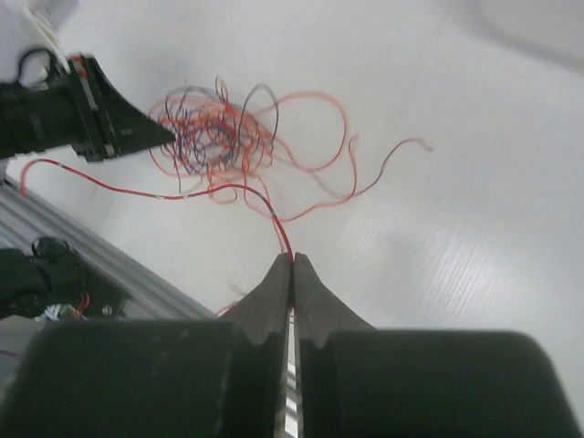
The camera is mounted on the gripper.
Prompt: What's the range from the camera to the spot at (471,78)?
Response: 398 millimetres, roughly.

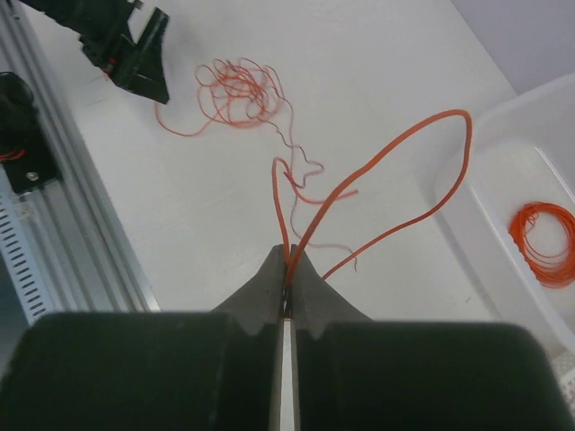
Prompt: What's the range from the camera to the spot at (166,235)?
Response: 535 millimetres, roughly.

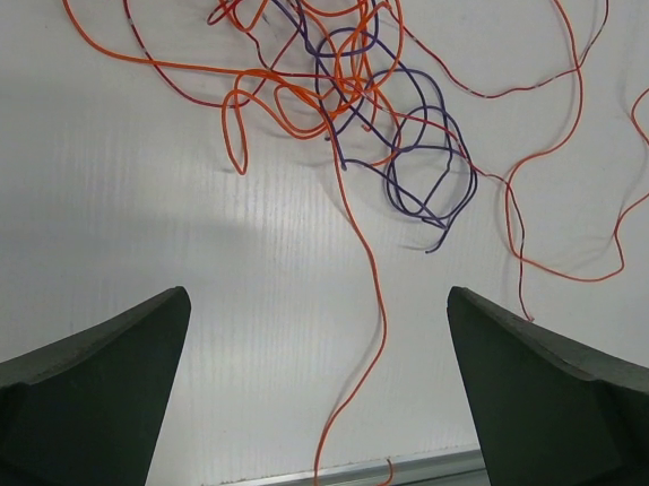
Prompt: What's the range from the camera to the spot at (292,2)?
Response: 241 millimetres, roughly.

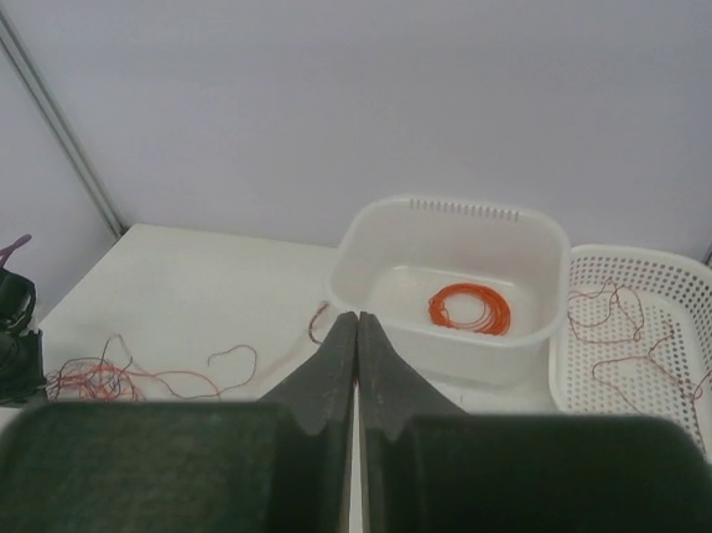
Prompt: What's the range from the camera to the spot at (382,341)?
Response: 114 millimetres, roughly.

